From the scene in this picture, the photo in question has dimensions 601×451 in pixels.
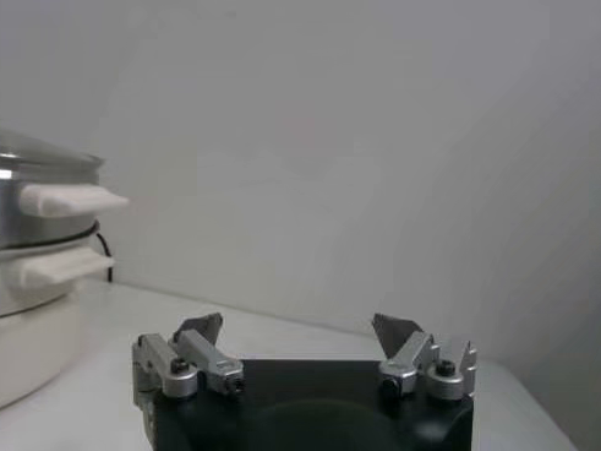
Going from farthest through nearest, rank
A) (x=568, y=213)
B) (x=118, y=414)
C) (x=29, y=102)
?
1. (x=29, y=102)
2. (x=568, y=213)
3. (x=118, y=414)

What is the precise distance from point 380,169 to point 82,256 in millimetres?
419

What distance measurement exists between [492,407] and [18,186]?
55.8 cm

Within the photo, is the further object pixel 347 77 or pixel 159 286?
pixel 159 286

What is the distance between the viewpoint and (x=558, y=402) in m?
0.617

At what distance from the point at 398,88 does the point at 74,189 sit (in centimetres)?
45.4

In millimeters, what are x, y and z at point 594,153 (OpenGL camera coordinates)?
(399, 97, -564)

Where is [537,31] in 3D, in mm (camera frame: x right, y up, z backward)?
(320, 262, -555)

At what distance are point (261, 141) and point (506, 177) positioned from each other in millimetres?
361

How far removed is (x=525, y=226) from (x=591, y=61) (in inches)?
9.09

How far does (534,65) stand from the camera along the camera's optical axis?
0.561 m

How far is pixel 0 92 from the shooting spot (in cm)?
66.7

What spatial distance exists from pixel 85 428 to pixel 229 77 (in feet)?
1.641

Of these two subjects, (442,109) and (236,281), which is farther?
(236,281)

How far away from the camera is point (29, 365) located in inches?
13.21

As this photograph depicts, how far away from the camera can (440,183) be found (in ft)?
1.958

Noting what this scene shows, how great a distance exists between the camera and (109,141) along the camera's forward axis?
2.146ft

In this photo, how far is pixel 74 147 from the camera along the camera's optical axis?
2.175 ft

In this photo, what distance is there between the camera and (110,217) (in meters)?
0.672

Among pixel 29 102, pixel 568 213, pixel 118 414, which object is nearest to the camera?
pixel 118 414

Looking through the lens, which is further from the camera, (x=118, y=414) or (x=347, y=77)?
(x=347, y=77)

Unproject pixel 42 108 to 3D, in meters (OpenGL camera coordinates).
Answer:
(-0.444, 0.201, -0.662)

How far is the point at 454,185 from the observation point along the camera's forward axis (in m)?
0.594
